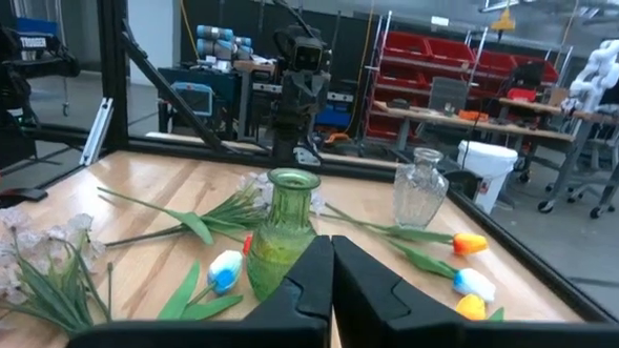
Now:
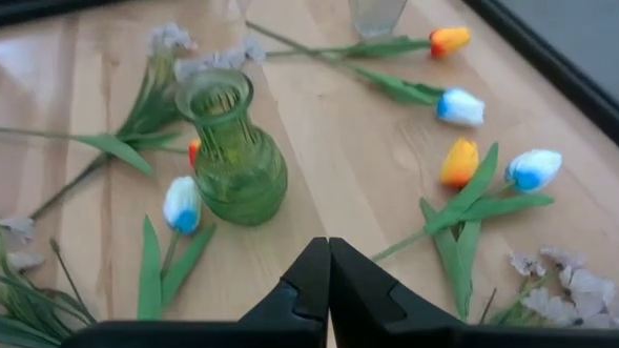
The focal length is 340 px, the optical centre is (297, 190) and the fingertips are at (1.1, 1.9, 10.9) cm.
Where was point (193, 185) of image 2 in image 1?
[241, 257]
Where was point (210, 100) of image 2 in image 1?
[290, 179]
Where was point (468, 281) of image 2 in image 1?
out of view
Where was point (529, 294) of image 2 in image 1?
out of view
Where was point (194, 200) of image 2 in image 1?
[238, 266]
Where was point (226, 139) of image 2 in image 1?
[291, 202]
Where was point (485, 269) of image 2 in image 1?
out of view
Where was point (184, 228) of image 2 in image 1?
[219, 284]
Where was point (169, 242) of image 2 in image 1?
[203, 289]
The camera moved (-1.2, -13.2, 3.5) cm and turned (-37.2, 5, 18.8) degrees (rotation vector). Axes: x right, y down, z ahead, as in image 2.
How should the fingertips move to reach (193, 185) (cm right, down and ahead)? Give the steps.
In image 1: (241, 257)
Lens distortion: small
With the camera's turn undone = (241, 257) rotated by (37.2, -5, -18.8) degrees = (192, 50)
Shift in y = 50 − 185 = -135 px
Pixels from centre = 50 − 190 = -140 px
Depth = (focal length × move down − pixels from centre × move ahead) / shift = (340 × (-13.2) − (-140) × 3.5) / (-135) = (-4488 − (-490)) / (-135) = -3998 / (-135) = 29.6 cm
Right of the camera = (x − centre x) × depth / focal length = (193 − 297) × 29.6 / 340 = -9.1 cm
Down from the camera = (y − centre y) × depth / focal length = (185 − 190) × 29.6 / 340 = -0.4 cm
From the fingertips = (right, down, depth) − fingertips = (-9.1, -0.4, 29.6) − (1.1, 1.9, 10.9) = (-10.2, -2.3, 18.7) cm
Between the fingers? no
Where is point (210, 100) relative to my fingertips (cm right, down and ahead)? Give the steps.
In image 1: (290, 179)
Lens distortion: small
With the camera's turn undone = (290, 179) rotated by (37.2, -5, -18.8) degrees = (205, -71)
Shift in y = -71 − 100 = -171 px
Pixels from centre = -71 − 190 = -261 px
Depth = (focal length × move down − pixels from centre × move ahead) / shift = (340 × (-13.2) − (-261) × 3.5) / (-171) = (-4488 − (-913.5)) / (-171) = -3574.5 / (-171) = 20.9 cm
Right of the camera = (x − centre x) × depth / focal length = (210 − 297) × 20.9 / 340 = -5.3 cm
Down from the camera = (y − centre y) × depth / focal length = (100 − 190) × 20.9 / 340 = -5.5 cm
From the fingertips = (right, down, depth) − fingertips = (-5.3, -5.5, 20.9) − (1.1, 1.9, 10.9) = (-6.4, -7.4, 10.0) cm
Between the fingers? no
